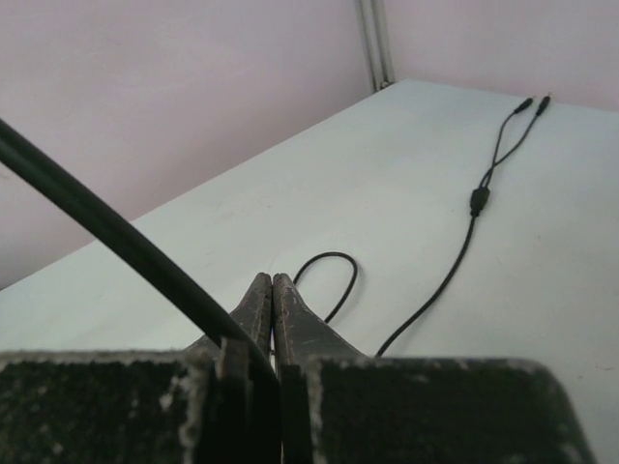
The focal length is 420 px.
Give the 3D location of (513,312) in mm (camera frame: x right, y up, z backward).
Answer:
(138, -55, -295)

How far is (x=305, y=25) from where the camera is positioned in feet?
2.12

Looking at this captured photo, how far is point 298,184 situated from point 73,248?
36.3 centimetres

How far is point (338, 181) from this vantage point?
49.2cm

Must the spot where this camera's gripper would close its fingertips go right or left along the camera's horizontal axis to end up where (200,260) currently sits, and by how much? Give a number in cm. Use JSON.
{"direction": "left", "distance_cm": 10.3}

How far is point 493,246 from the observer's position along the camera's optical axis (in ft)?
1.14

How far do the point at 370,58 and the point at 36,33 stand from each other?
503 millimetres

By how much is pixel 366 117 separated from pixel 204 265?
333 mm

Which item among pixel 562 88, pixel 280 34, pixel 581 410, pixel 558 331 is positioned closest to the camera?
pixel 581 410

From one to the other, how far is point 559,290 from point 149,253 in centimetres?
30.7

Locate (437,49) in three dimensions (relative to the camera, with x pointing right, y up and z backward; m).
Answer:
(0.186, 0.266, -0.624)

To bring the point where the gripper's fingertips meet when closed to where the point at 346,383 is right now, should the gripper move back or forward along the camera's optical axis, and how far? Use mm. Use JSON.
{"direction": "back", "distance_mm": 116}

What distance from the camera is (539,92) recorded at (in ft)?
1.72

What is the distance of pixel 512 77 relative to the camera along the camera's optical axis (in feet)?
1.79

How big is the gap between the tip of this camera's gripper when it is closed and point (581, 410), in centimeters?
19.9

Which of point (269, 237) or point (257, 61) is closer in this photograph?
point (269, 237)

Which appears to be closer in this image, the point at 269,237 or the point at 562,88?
the point at 269,237

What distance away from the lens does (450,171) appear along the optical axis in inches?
17.73

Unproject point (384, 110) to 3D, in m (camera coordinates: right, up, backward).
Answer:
(0.107, 0.175, -0.613)

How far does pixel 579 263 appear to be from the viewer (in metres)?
0.32

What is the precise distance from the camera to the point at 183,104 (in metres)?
0.60

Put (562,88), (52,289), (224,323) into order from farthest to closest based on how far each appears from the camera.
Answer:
(562,88) → (52,289) → (224,323)

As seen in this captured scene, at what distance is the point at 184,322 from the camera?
366mm

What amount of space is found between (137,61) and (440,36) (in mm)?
425

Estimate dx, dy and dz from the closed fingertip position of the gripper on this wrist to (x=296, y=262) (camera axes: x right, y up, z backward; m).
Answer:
(0.001, -0.011, -0.246)

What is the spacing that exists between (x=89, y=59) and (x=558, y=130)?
0.56m

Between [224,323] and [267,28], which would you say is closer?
[224,323]
